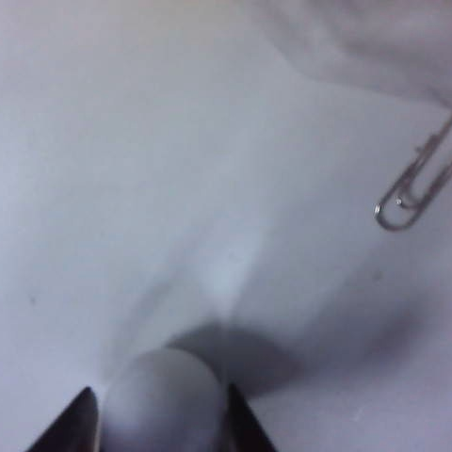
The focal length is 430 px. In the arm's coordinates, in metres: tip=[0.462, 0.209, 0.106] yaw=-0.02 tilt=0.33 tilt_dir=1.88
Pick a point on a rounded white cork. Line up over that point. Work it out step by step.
Rounded white cork: pixel (166, 400)
Going straight down, the gripper lands at: (164, 391)
Error right in the image ≈ 0.002 m
Error up in the image ≈ 0.004 m
Image right, in the arm's axes = (cos(yaw), sin(yaw)) = (cos(-0.02), sin(-0.02)) = (1.000, -0.020)
Image up, in the arm's axes = (-sin(yaw), cos(yaw)) = (0.020, 1.000)
Move = error right × image right + error up × image up = 0.002 × (1.000, -0.020) + 0.004 × (0.020, 1.000) = (0.002, 0.004) m
Goal = tip + move = (0.462, 0.209) + (0.002, 0.004) = (0.464, 0.213) m
Distance to move = √(0.002² + 0.004²) = 0.004 m
Lined up before the move (within 0.02 m)? 0.004 < 0.02, so yes
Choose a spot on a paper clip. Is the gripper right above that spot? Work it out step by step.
Paper clip: pixel (425, 180)
Going straight down, the gripper lands at: (164, 391)
Error right in the image ≈ 0.053 m
Error up in the image ≈ 0.047 m
Image right, in the arm's axes = (cos(yaw), sin(yaw)) = (cos(-0.02), sin(-0.02)) = (1.000, -0.020)
Image up, in the arm's axes = (-sin(yaw), cos(yaw)) = (0.020, 1.000)
Move = error right × image right + error up × image up = 0.053 × (1.000, -0.020) + 0.047 × (0.020, 1.000) = (0.054, 0.046) m
Goal = tip + move = (0.462, 0.209) + (0.054, 0.046) = (0.516, 0.255) m
Distance to move = √(0.054² + 0.046²) = 0.071 m
Lined up (within 0.02 m)? 0.071 ≥ 0.02, so no
